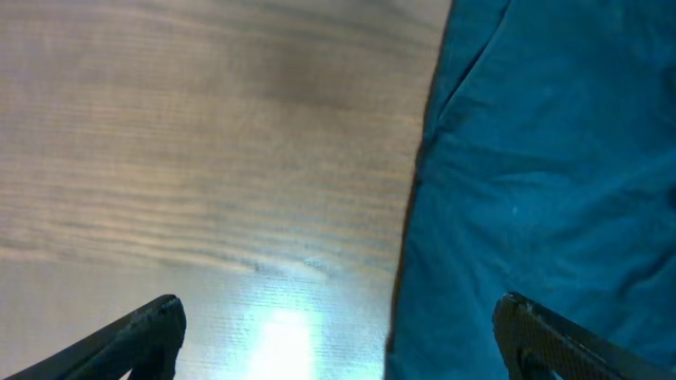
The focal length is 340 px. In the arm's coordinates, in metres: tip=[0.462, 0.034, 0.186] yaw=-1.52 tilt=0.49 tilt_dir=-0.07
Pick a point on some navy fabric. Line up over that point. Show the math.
Navy fabric: pixel (543, 216)
Spot straight below the gripper: (324, 236)
Error right in the image ≈ 0.190 m
Error up in the image ≈ 0.018 m
Image right, in the arm's axes = (cos(yaw), sin(yaw)) = (cos(-1.52), sin(-1.52)) = (0.051, -0.999)
Image up, in the arm's axes = (-sin(yaw), cos(yaw)) = (0.999, 0.051)
Move = error right × image right + error up × image up = 0.190 × (0.051, -0.999) + 0.018 × (0.999, 0.051) = (0.028, -0.189) m
Target = tip + move = (0.462, 0.034) + (0.028, -0.189) = (0.490, -0.155) m
Distance to move = √(0.028² + (-0.189)²) = 0.191 m
Lined up before moving (within 0.02 m)? 0.191 ≥ 0.02, so no
